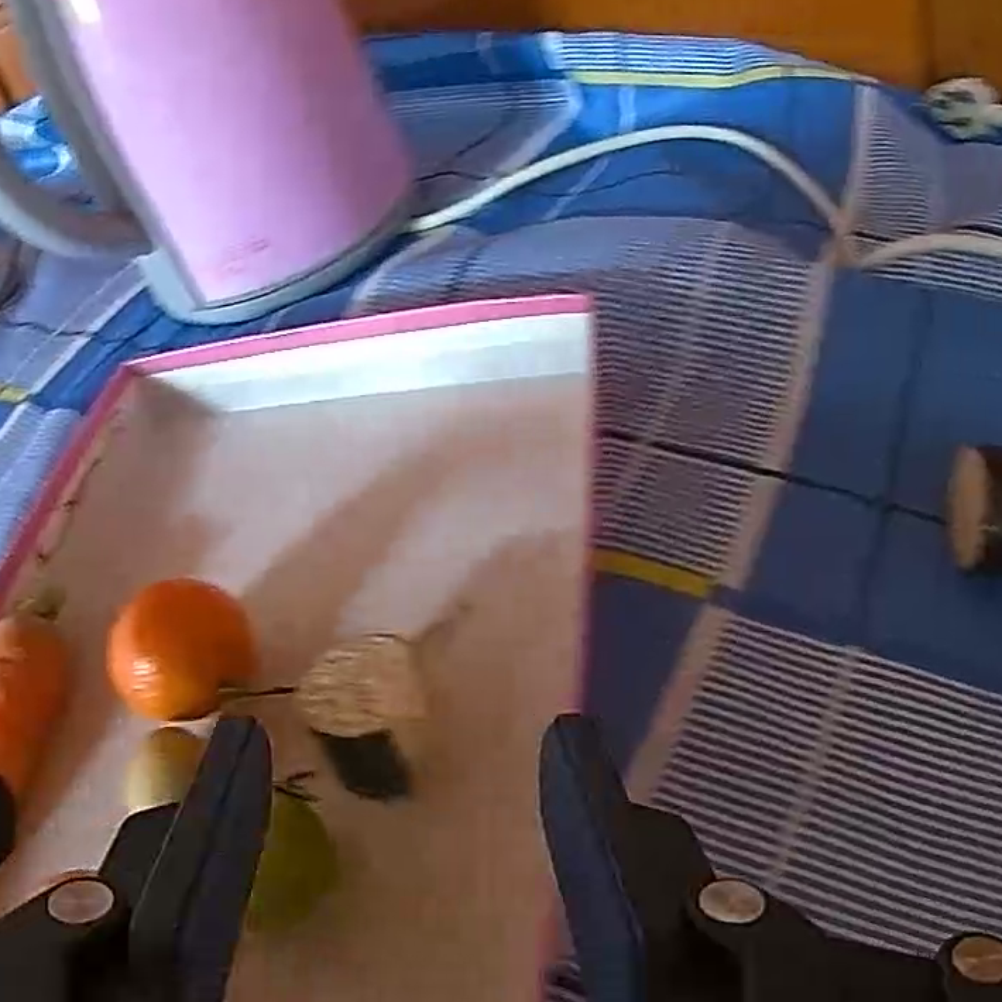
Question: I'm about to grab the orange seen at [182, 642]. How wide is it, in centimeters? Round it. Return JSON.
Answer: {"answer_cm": 4}

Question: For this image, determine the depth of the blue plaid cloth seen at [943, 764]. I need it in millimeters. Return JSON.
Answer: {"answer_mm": 168}

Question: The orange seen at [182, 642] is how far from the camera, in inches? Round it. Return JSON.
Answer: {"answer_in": 8}

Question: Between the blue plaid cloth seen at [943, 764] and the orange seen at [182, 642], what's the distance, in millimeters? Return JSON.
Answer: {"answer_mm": 189}

